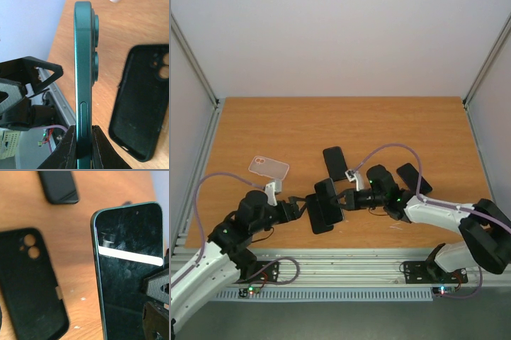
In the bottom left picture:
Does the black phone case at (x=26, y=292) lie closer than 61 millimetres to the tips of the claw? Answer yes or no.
No.
